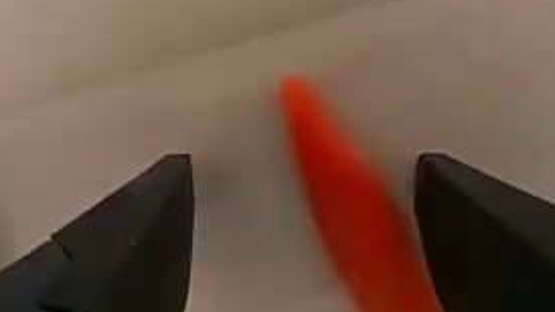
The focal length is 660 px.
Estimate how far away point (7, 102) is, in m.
0.110
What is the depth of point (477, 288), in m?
0.085
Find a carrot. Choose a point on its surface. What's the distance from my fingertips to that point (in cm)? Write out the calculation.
Where the fingertips would meet: at (307, 196), depth ≈ 11.0 cm
Carrot: at (359, 219), depth ≈ 11.0 cm
Forward = object depth - fingertip depth = 11.0 - 11.0 = 0.0 cm
Right of the fingertips ≈ 0.9 cm
Down from the fingertips ≈ 0.4 cm
Total distance = √(forward² + right² + down²) = √(0.0² + 0.9² + 0.4²) = 1.0 cm
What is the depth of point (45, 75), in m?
0.108
